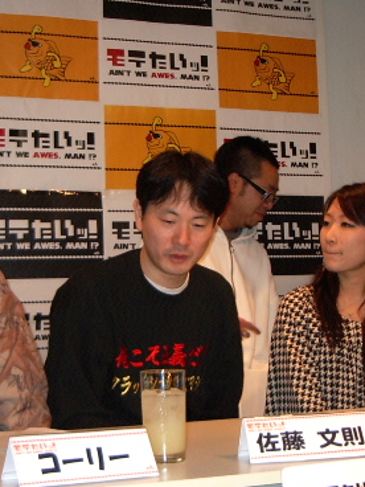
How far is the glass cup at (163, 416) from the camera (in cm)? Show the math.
Opposite edges: (163, 368), (163, 463)
Actual span ≈ 15.1 cm
Apparent span = 463 − 368 = 95 px
Focal length ≈ 930 px
Depth = focal length × actual span / apparent span = 930 × 15.1 / 95 = 147.8 cm
